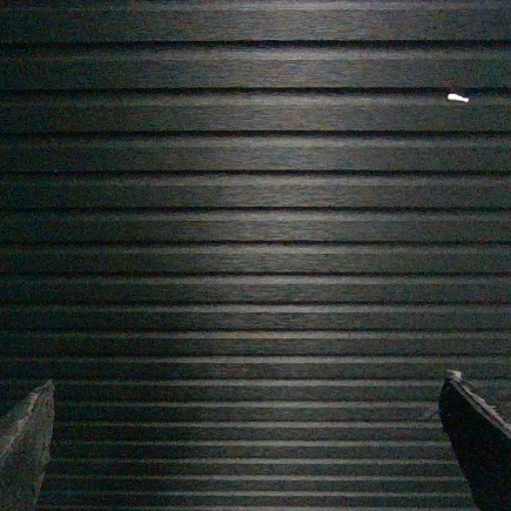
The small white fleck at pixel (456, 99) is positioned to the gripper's right.
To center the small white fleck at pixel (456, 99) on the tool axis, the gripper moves 5.0 in right and 1.3 in up.
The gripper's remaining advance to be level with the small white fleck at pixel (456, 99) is 7.8 in.
